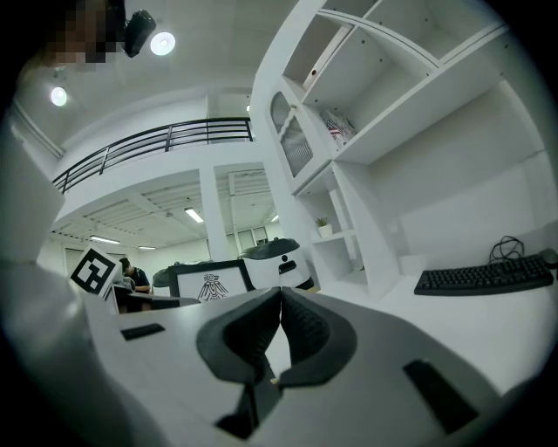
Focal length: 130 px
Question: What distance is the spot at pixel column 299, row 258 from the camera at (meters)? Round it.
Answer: ~1.1 m

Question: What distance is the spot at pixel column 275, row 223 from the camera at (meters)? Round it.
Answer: ~5.0 m

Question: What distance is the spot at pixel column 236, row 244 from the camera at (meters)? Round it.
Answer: ~4.7 m

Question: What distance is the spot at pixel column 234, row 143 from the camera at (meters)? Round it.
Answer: ~1.9 m

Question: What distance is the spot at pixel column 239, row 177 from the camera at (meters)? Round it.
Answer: ~2.5 m

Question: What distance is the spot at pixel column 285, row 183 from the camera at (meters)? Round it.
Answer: ~1.4 m

